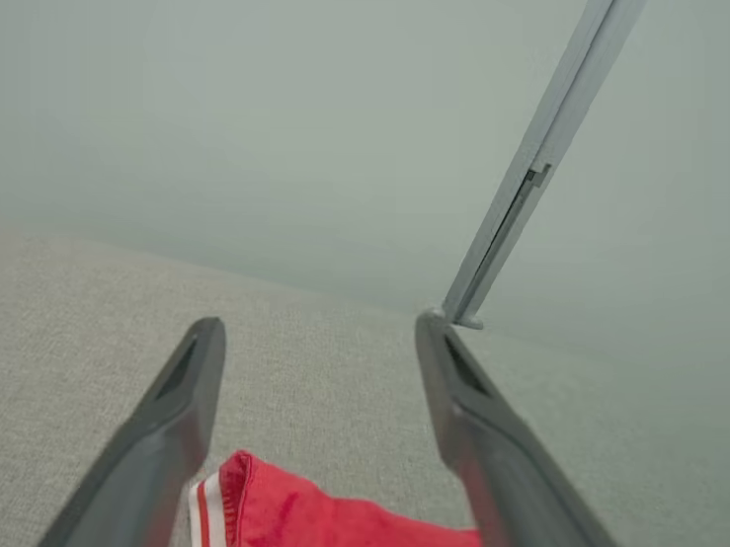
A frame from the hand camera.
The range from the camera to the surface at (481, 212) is 75.2cm.
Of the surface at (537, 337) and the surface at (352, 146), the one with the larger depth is the surface at (537, 337).
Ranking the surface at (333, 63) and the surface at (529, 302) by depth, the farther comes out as the surface at (529, 302).
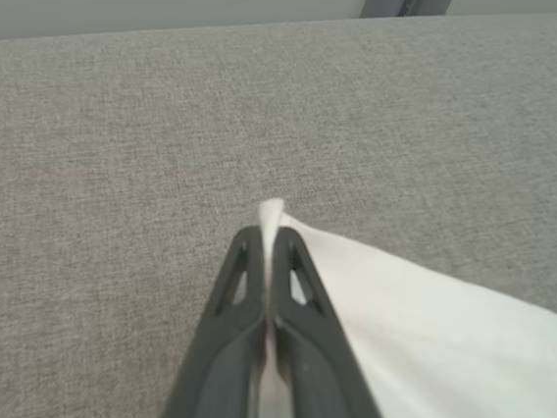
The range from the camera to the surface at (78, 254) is 15.2cm.
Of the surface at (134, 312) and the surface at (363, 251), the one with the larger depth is the surface at (363, 251).
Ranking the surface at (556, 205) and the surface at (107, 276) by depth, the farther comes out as the surface at (556, 205).
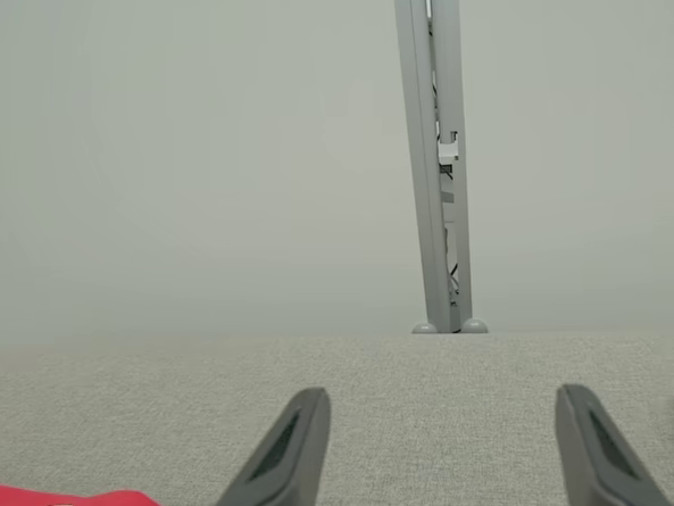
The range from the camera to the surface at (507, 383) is 40.0cm.
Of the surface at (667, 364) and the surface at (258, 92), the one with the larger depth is the surface at (258, 92).
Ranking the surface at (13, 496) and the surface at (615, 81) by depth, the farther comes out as the surface at (615, 81).
